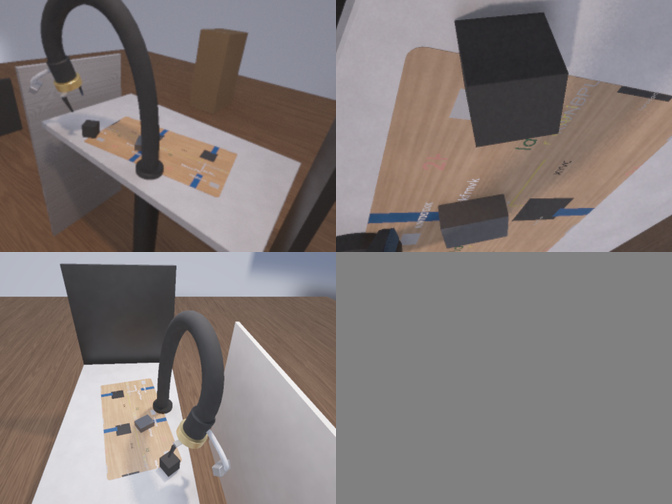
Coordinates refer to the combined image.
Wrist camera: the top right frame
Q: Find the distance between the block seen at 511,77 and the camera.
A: 181 millimetres
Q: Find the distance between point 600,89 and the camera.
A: 275 millimetres
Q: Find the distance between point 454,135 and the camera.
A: 286 millimetres
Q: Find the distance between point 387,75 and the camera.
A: 230 millimetres
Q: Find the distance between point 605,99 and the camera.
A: 285 millimetres
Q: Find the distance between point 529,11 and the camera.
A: 212 millimetres
